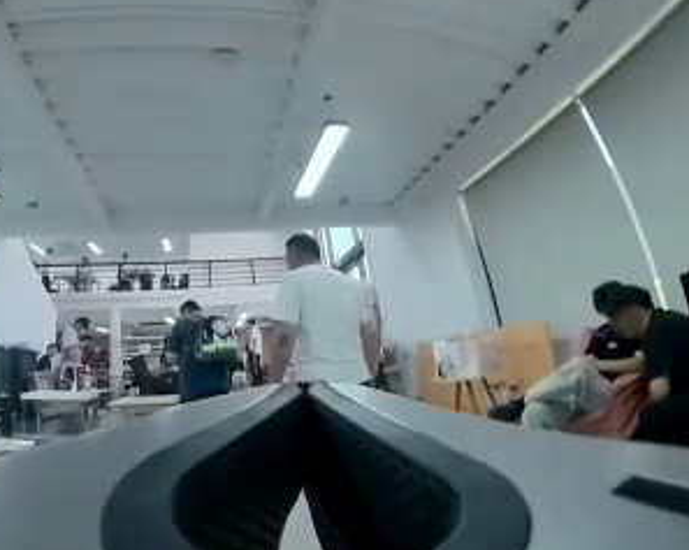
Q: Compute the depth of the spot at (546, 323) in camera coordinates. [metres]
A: 2.834
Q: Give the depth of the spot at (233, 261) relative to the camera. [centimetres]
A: 517.7
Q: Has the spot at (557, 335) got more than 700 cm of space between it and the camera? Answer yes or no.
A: No
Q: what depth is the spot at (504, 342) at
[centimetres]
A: 323.5
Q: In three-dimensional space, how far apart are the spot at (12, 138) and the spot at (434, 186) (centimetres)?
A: 429.8
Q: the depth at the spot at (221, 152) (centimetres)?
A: 293.5
